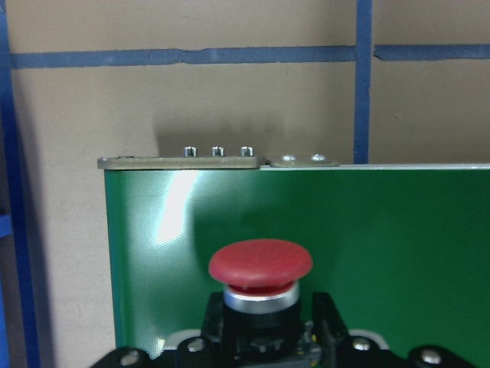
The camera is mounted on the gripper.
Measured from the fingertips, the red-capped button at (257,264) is 3.0 cm away.
